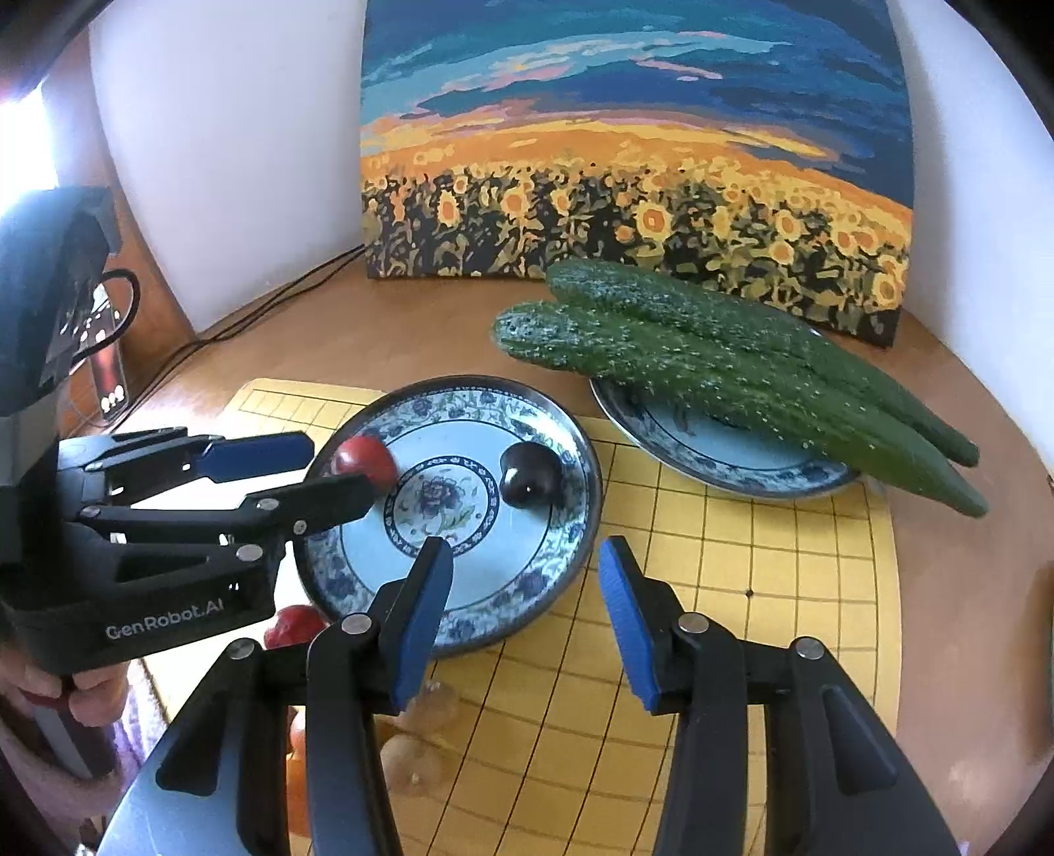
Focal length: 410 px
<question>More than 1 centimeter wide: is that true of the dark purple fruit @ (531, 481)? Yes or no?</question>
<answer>Yes.</answer>
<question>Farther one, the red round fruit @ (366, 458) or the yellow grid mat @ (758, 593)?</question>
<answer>The red round fruit.</answer>
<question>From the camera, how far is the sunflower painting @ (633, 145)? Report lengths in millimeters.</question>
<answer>Approximately 232 millimeters.</answer>
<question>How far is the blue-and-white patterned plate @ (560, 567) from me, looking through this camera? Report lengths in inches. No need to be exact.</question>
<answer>Approximately 6 inches.</answer>
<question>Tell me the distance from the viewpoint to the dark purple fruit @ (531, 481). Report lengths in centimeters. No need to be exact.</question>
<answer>Approximately 16 centimeters.</answer>
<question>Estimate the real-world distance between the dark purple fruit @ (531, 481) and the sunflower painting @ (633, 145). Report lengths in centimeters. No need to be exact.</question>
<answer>Approximately 26 centimeters.</answer>
